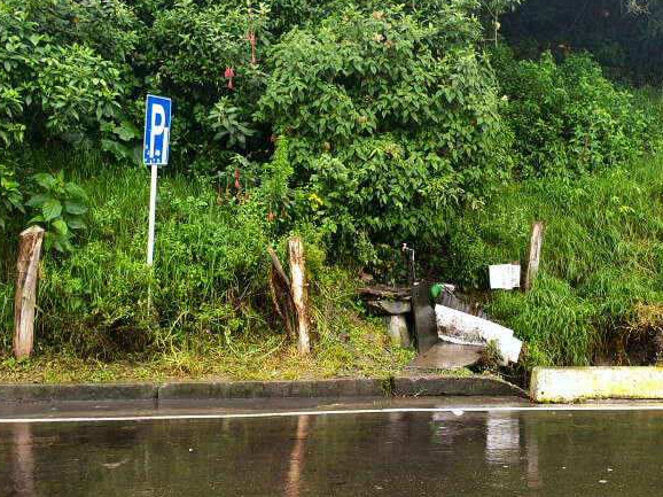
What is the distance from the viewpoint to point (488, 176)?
37.5 feet

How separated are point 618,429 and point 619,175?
22.4 ft

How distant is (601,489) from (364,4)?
8.63m

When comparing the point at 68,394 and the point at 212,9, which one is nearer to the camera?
the point at 68,394

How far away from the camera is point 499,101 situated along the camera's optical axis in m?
11.7

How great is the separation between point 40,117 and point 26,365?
11.9ft

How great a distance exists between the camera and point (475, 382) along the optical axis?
889 cm

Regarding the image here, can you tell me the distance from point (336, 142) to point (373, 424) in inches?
179

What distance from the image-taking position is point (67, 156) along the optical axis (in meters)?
11.7

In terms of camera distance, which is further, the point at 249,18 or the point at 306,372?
the point at 249,18

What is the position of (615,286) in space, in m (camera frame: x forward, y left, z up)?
(10.54, -3.83, -0.51)

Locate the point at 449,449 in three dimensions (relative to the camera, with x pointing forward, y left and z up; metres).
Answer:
(6.52, -0.96, -1.63)

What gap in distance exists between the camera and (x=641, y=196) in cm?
1247

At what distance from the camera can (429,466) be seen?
601cm

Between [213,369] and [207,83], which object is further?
[207,83]

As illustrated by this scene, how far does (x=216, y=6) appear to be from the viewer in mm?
12143

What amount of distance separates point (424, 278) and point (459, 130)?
7.14 feet

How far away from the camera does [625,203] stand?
40.8 feet

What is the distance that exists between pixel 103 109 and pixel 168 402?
4.64 meters

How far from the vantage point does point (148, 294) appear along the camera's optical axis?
9.43 metres

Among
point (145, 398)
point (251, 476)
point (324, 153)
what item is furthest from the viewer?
point (324, 153)

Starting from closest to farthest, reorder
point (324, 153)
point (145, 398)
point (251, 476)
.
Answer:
1. point (251, 476)
2. point (145, 398)
3. point (324, 153)

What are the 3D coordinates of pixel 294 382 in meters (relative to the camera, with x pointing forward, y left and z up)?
(8.90, 0.39, -1.46)
